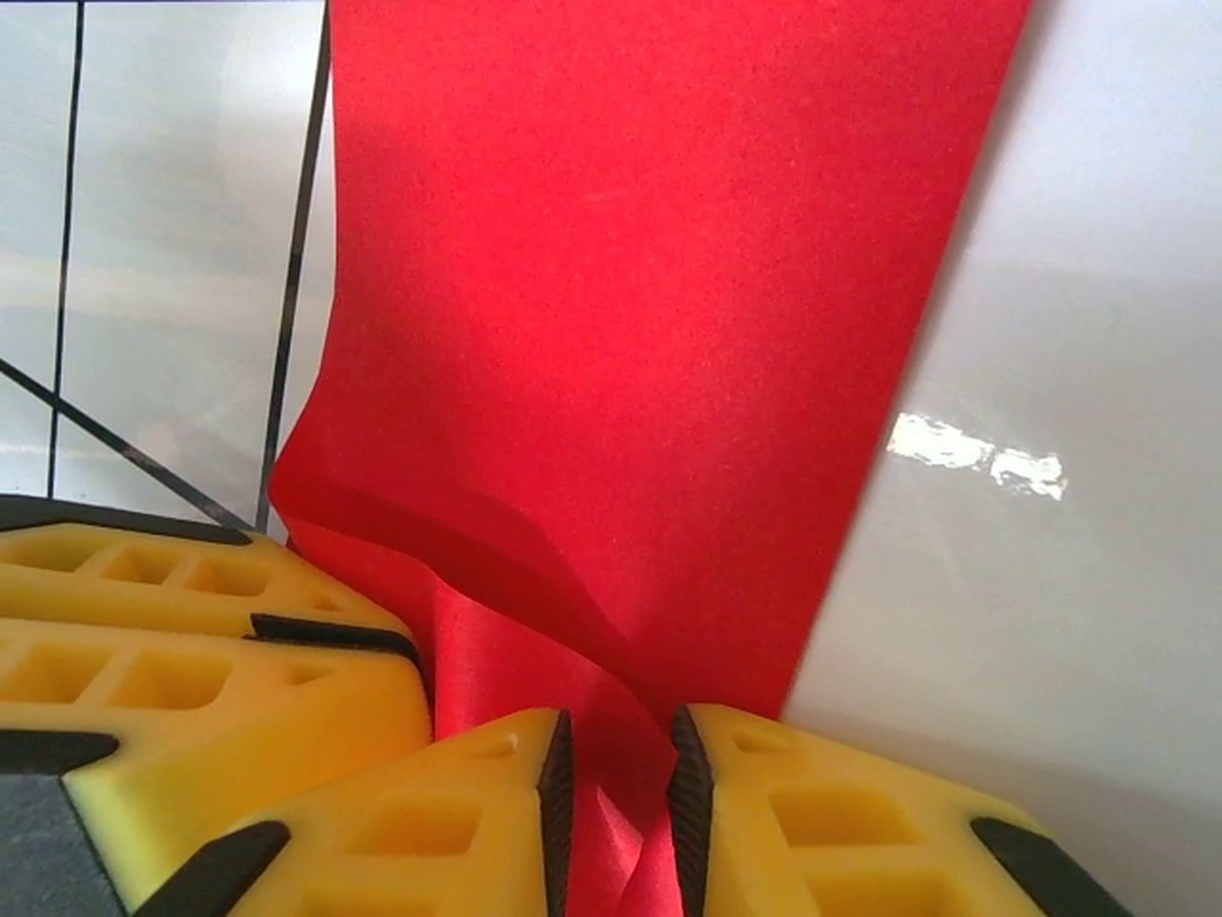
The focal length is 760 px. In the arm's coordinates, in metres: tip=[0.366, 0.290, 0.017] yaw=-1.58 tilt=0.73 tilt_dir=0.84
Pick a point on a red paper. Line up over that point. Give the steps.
Red paper: pixel (642, 230)
Going straight down, the gripper lands at: (641, 737)
Gap right in the picture ≈ 0.003 m
Gap up in the picture ≈ 0.063 m
Picture right, in the arm's axes = (cos(yaw), sin(yaw)) = (cos(-1.58), sin(-1.58)) = (-0.009, -1.000)
Picture up, in the arm's axes = (-sin(yaw), cos(yaw)) = (1.000, -0.009)
Move = gap right * picture right + gap up * picture up = 0.003 * (-0.009, -1.000) + 0.063 * (1.000, -0.009) = (0.063, -0.004) m
Goal = tip + move = (0.366, 0.290) + (0.063, -0.004) = (0.429, 0.286) m
Length of the move = sqrt(0.063^2 + (-0.004)^2) = 0.063 m
Lined up before the move (within 0.02 m)? 0.063 >= 0.02, so no
